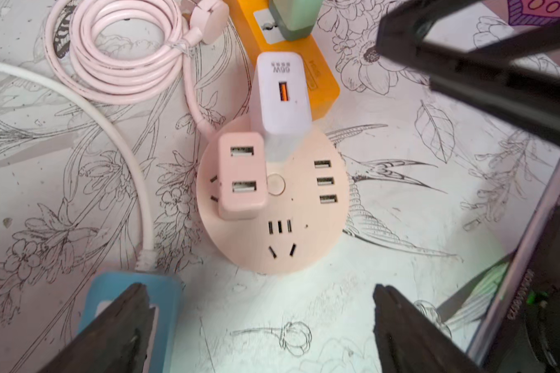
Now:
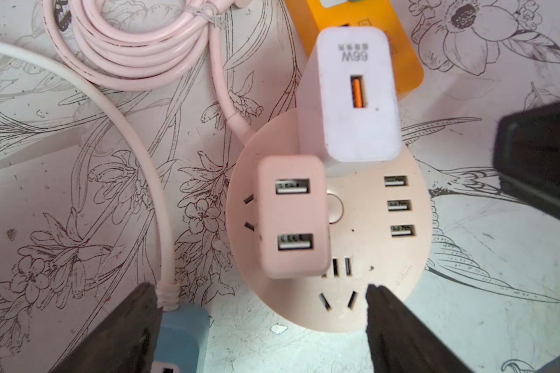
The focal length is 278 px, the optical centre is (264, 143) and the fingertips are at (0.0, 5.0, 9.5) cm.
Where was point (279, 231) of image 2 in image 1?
[233, 179]
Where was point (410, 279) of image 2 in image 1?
[335, 233]
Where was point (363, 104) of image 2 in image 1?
[287, 98]
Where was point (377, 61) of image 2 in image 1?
[295, 73]
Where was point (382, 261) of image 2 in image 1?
[314, 221]
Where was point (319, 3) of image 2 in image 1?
[265, 40]
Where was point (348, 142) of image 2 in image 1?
[278, 122]
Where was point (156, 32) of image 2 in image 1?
[140, 59]
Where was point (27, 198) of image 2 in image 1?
[23, 191]
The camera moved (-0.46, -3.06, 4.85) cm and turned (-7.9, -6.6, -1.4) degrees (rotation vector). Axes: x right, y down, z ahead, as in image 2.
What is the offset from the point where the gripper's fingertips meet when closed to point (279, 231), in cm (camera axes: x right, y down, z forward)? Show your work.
Same point in image 1: (233, 179)
Lens distortion: small
Without the rotation = (233, 179) rotated by (7.9, 6.6, 1.4) degrees = (265, 140)
Shift in y = 140 - 231 = -91 px
Pixels from centre = 140 - 143 = -3 px
Depth = (focal length * move down - pixels from centre * move ahead) / shift = (278 * (-3.06) - (-3) * 4.85) / (-91) = (-850.68 - (-14.55)) / (-91) = -836.13 / (-91) = 9.2 cm
Right of the camera = (x - centre x) * depth / focal length = (279 - 264) * 9.2 / 278 = 0.5 cm
Down from the camera = (y - centre y) * depth / focal length = (231 - 143) * 9.2 / 278 = 2.9 cm
Offset = (right, down, depth) - fingertips = (0.5, 2.9, 9.2) - (0.0, 5.0, 9.5) = (0.5, -2.1, -0.3) cm
Between the fingers? no
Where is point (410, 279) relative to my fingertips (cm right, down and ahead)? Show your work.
Same point in image 1: (335, 233)
Lens distortion: small
Without the rotation = (335, 233) rotated by (7.9, 6.6, 1.4) degrees = (365, 197)
Shift in y = 197 - 279 = -82 px
Pixels from centre = 197 - 143 = 54 px
Depth = (focal length * move down - pixels from centre * move ahead) / shift = (278 * (-3.06) - 54 * 4.85) / (-82) = (-850.68 - 261.9) / (-82) = -1112.58 / (-82) = 13.6 cm
Right of the camera: about 7.2 cm
Down from the camera: about 6.2 cm
Offset = (right, down, depth) - fingertips = (7.2, 6.2, 13.6) - (0.0, 5.0, 9.5) = (7.2, 1.2, 4.1) cm
Between the fingers? no
